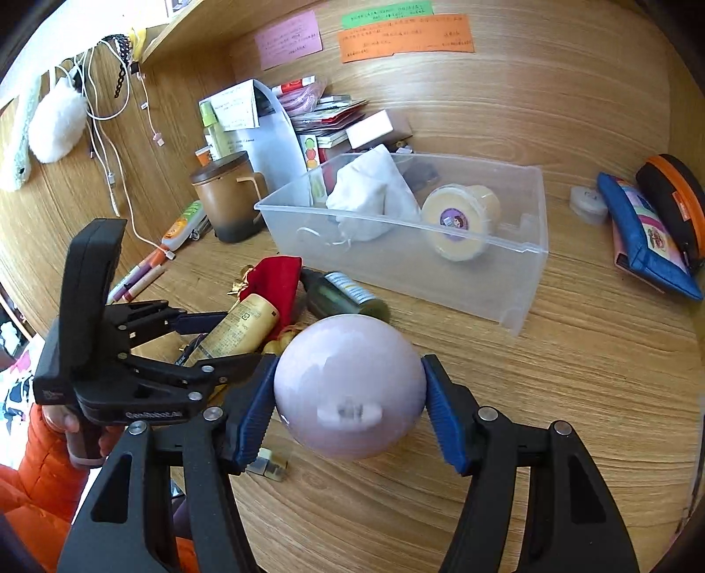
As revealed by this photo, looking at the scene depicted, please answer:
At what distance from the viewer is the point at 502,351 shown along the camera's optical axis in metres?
0.168

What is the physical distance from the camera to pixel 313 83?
1.054ft

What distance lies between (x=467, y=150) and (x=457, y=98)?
0.084m

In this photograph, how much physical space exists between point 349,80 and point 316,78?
5.5 centimetres

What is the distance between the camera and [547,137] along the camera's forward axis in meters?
0.256

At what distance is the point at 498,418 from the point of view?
69 millimetres

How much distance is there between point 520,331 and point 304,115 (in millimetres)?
375

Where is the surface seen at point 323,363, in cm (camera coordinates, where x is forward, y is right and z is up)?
(10.0, -0.9, -2.6)

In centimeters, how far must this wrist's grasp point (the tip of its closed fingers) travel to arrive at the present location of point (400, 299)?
11.0

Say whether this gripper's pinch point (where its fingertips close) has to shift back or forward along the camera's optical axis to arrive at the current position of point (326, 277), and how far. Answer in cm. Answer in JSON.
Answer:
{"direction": "forward", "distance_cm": 7.1}

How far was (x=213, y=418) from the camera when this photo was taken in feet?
0.229

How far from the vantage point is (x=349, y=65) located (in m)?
0.324

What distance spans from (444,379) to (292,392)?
5.7 cm

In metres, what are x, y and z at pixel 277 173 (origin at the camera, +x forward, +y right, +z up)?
(0.398, -0.114, 0.192)

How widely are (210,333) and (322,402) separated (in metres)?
0.150

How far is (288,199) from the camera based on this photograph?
0.933ft

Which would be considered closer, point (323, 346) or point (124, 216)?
point (323, 346)

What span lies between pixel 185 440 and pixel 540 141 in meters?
0.456

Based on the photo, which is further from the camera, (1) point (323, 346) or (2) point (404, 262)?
(2) point (404, 262)

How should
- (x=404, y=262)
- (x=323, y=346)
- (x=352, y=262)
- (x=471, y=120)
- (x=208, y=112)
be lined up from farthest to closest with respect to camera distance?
(x=208, y=112)
(x=471, y=120)
(x=352, y=262)
(x=404, y=262)
(x=323, y=346)

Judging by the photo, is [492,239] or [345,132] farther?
[345,132]

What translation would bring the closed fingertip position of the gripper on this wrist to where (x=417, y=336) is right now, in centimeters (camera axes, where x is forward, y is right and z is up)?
(6.6, 5.0, 0.4)

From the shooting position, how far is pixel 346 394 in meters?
0.093

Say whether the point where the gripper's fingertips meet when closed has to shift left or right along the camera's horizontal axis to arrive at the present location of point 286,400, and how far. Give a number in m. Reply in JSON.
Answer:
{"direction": "left", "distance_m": 0.024}

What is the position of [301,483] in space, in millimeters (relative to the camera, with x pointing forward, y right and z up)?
(130, -28, -112)

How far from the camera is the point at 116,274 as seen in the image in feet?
1.115

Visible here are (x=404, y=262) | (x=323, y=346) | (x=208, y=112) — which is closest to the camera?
(x=323, y=346)
